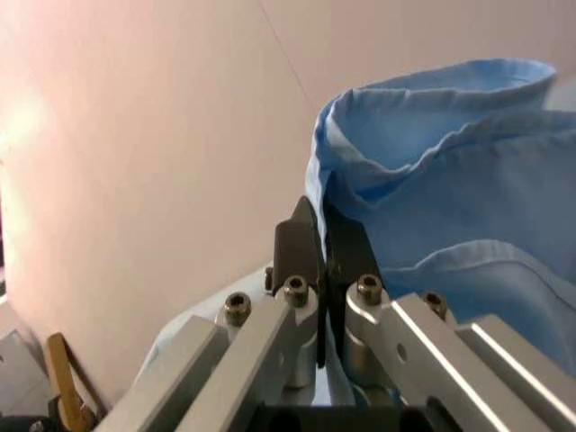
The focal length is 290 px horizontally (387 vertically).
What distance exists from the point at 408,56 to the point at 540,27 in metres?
0.187

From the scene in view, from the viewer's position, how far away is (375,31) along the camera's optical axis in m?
0.552

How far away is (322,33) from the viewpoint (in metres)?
0.603

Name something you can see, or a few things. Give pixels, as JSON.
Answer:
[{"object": "blue garment", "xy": [442, 198]}]

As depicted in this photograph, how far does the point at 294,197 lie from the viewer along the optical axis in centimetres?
77.8

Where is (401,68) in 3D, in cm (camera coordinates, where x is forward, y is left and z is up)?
(55.0, -22.1, 21.1)

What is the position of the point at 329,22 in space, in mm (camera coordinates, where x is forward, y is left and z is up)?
(587, -90, 295)

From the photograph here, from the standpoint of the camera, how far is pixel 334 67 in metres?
0.615

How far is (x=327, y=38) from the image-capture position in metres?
0.601

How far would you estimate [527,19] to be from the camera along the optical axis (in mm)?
438

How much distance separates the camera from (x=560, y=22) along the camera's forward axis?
42.2cm

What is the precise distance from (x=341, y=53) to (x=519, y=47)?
295 millimetres

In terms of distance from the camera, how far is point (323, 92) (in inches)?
25.49
